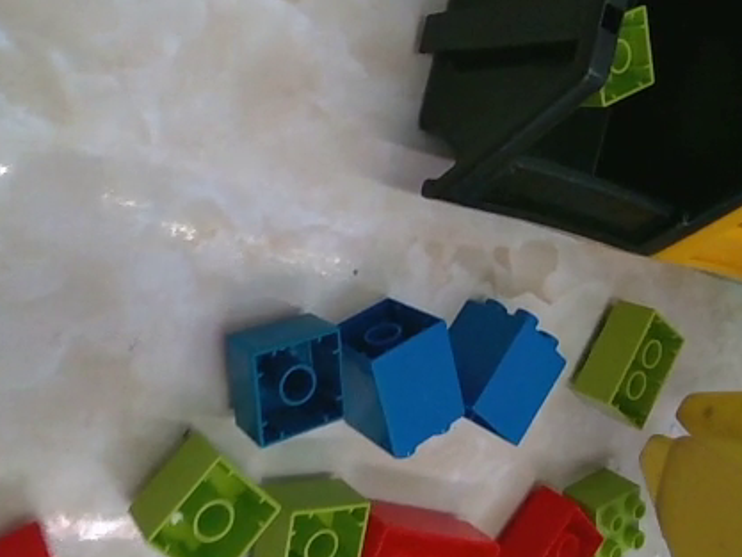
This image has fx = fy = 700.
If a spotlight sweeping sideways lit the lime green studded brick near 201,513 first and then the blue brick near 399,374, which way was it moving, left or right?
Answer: right
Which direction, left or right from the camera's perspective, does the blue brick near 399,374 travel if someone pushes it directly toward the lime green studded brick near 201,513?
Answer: left
